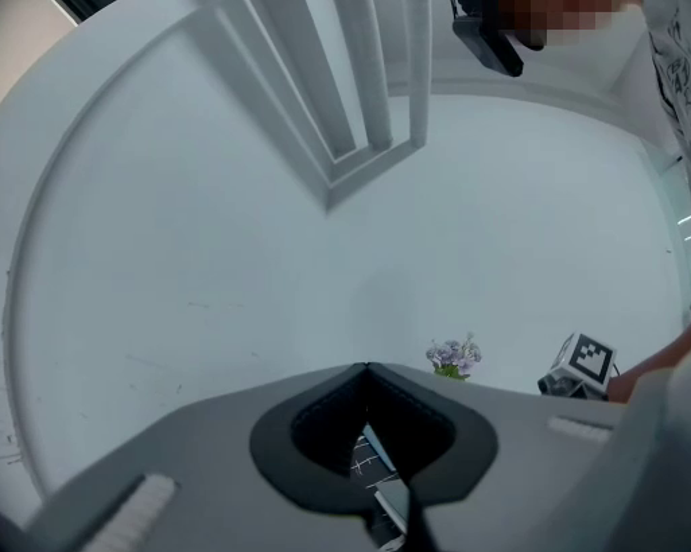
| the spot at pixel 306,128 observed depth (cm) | 78.3 |
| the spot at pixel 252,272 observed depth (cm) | 57.0 |
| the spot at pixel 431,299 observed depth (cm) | 81.8 |
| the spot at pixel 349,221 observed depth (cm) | 100.4 |
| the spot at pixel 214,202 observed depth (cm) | 42.6 |
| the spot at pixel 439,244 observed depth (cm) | 84.7 |
